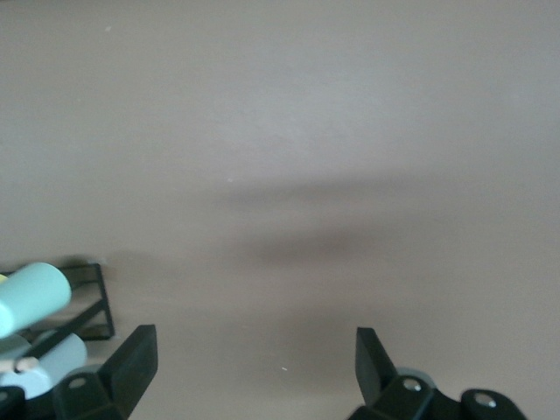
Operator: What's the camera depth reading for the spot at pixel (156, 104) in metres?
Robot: 0.495
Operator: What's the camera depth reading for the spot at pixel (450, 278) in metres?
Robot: 0.520
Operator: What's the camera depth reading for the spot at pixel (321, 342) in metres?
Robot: 0.551
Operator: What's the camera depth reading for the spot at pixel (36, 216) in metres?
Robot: 0.538
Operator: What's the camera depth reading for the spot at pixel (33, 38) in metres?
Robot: 0.486
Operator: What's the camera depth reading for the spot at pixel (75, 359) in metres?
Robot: 0.478
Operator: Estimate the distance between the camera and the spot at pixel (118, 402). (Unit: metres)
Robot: 0.116
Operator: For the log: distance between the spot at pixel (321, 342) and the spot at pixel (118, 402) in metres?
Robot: 0.475
